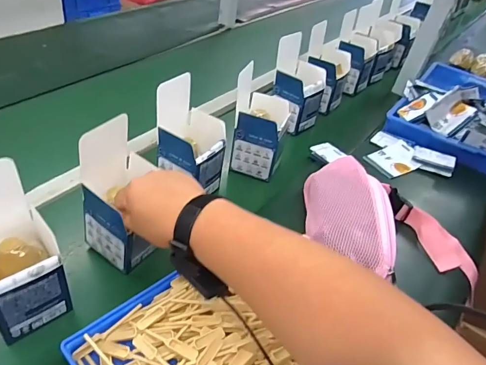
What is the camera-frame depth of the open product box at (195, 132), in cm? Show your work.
Opposite edges: (186, 72), (212, 193)
Physical size parallel to the image plane ≈ 19.9 cm
Apparent size = √((212 − 186)² + (193 − 72)²) = 124 px
Focal length ≈ 390 px
Depth = focal length × physical size ÷ apparent size = 390 × 19.9 ÷ 124 = 62.6 cm
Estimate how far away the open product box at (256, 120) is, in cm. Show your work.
Opposite edges: (252, 61), (241, 174)
Physical size parallel to the image plane ≈ 20.4 cm
Apparent size = √((252 − 241)² + (174 − 61)²) = 114 px
Depth = focal length × physical size ÷ apparent size = 390 × 20.4 ÷ 114 = 69.8 cm
